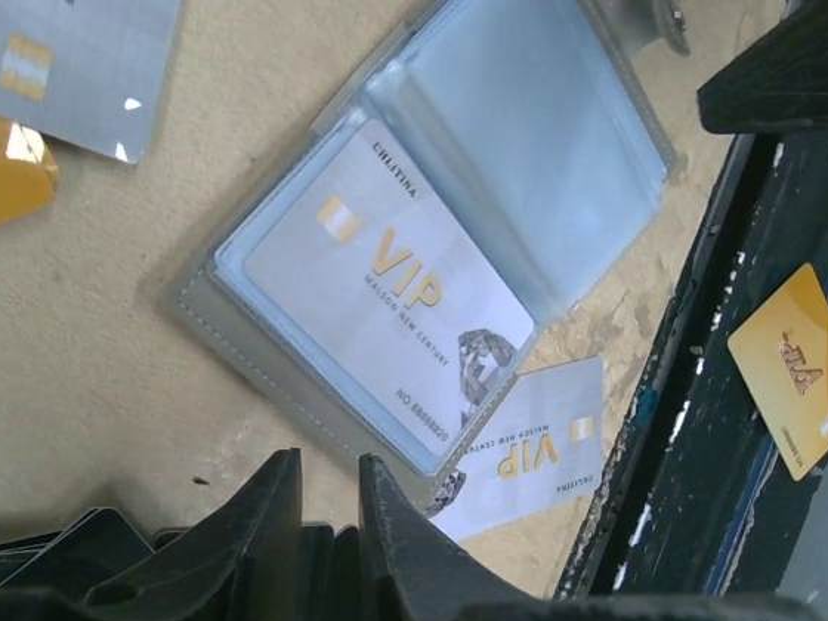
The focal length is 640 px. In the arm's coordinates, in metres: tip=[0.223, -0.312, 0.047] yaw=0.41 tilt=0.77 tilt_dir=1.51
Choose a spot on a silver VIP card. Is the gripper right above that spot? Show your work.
Silver VIP card: pixel (53, 62)
Where the gripper would land: (278, 423)
Gap right in the image ≈ -0.054 m
Gap up in the image ≈ 0.087 m
Image right, in the arm's axes = (cos(yaw), sin(yaw)) = (cos(0.41), sin(0.41)) = (0.917, 0.399)
Image up, in the arm's axes = (-sin(yaw), cos(yaw)) = (-0.399, 0.917)
Move = gap right × image right + gap up × image up = -0.054 × (0.917, 0.399) + 0.087 × (-0.399, 0.917) = (-0.084, 0.058) m
Target = tip + move = (0.223, -0.312) + (-0.084, 0.058) = (0.139, -0.254) m
Length of the move = √((-0.084)² + 0.058²) = 0.102 m
Lined up (within 0.02 m)? 0.102 ≥ 0.02, so no
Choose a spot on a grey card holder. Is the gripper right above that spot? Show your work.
Grey card holder: pixel (459, 198)
Where the gripper would land: (278, 423)
Gap right in the image ≈ 0.049 m
Gap up in the image ≈ 0.064 m
Image right, in the arm's axes = (cos(yaw), sin(yaw)) = (cos(0.41), sin(0.41)) = (0.917, 0.399)
Image up, in the arm's axes = (-sin(yaw), cos(yaw)) = (-0.399, 0.917)
Move = gap right × image right + gap up × image up = 0.049 × (0.917, 0.399) + 0.064 × (-0.399, 0.917) = (0.019, 0.078) m
Target = tip + move = (0.223, -0.312) + (0.019, 0.078) = (0.242, -0.234) m
Length of the move = √(0.019² + 0.078²) = 0.080 m
Lined up (within 0.02 m)? 0.080 ≥ 0.02, so no
